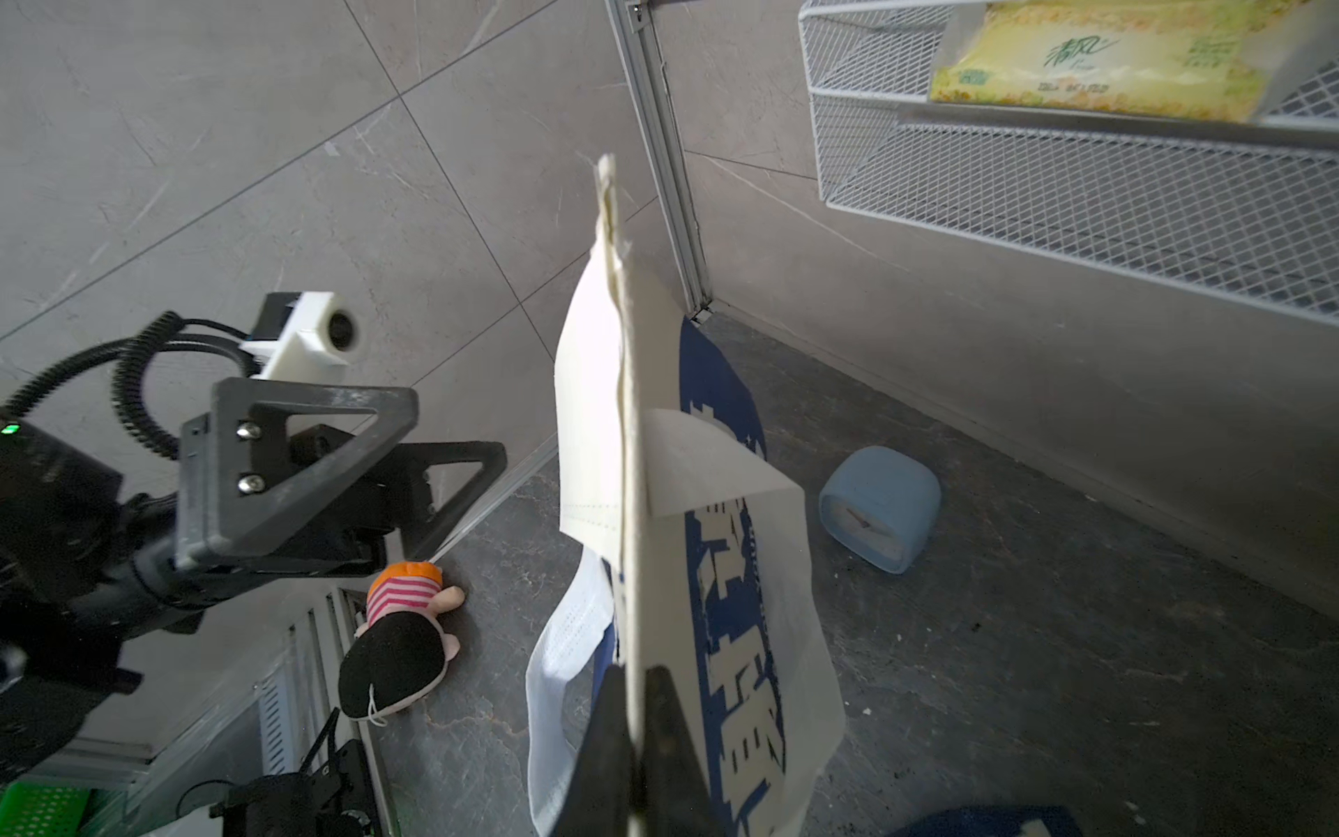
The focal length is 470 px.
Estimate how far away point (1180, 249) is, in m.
0.247
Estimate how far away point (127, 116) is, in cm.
38.3
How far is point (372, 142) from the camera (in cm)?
48.2
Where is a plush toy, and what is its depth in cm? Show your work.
Position in the image: (392, 667)
Edge pixels: (358, 628), (447, 662)
Size in the image = √((447 - 358)² + (662 - 628)²) = 95 px
True size ≈ 10.4 cm
Distance from the camera = focal length · true size / size in the image = 470 · 10.4 / 95 = 51.5 cm
